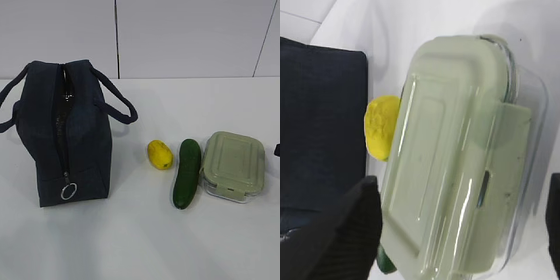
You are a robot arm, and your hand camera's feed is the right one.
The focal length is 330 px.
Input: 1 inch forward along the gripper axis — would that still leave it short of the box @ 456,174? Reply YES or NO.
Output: YES
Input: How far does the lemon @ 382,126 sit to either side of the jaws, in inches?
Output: Left 2.8 inches
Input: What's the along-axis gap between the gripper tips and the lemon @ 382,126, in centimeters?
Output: 18.2 centimeters
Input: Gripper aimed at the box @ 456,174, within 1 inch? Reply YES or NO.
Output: YES
